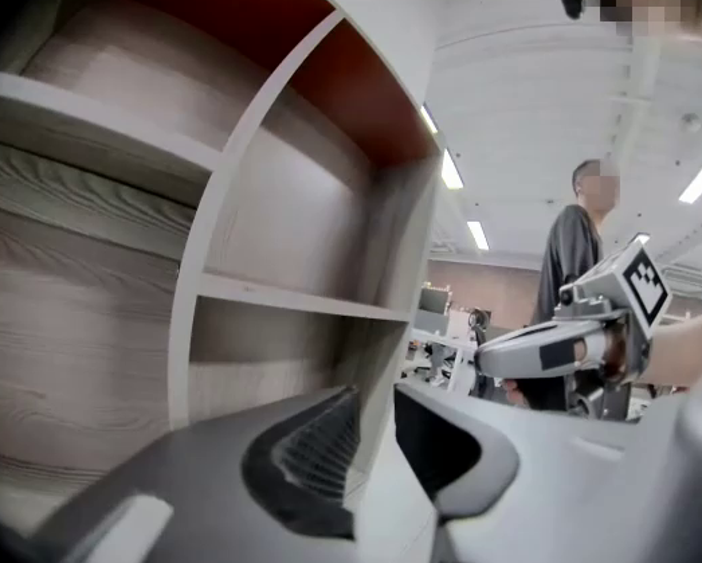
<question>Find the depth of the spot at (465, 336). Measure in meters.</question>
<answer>1.954</answer>
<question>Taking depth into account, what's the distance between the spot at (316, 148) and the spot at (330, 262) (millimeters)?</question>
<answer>177</answer>
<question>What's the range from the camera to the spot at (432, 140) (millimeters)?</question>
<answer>264</answer>
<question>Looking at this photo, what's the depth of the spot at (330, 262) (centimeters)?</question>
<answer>32.3</answer>
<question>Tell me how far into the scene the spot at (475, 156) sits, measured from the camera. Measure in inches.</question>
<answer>74.7</answer>
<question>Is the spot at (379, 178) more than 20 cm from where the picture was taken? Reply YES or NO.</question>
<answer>YES.</answer>
